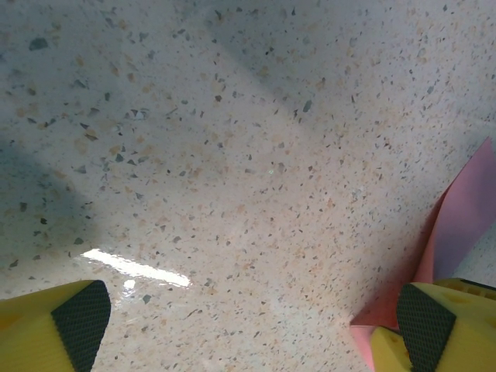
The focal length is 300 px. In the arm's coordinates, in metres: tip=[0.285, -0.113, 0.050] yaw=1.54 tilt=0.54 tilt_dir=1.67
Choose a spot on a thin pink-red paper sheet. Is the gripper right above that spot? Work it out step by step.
Thin pink-red paper sheet: at (463, 212)
Spot straight below the gripper: (202, 234)
Gap right in the picture ≈ 0.217 m
Gap up in the picture ≈ -0.045 m (as if seen from straight overhead; perspective puts the point's pixel above the landing spot)
Picture right, in the arm's axes = (cos(yaw), sin(yaw)) = (cos(1.54), sin(1.54)) = (0.031, 1.000)
Picture up, in the arm's axes = (-sin(yaw), cos(yaw)) = (-1.000, 0.031)
Move = gap right × picture right + gap up × picture up = 0.217 × (0.031, 1.000) + (-0.045) × (-1.000, 0.031) = (0.052, 0.216) m
Target = tip + move = (0.285, -0.113) + (0.052, 0.216) = (0.337, 0.103) m
Distance to move = √(0.052² + 0.216²) = 0.222 m
Lined up (within 0.02 m)? 0.222 ≥ 0.02, so no
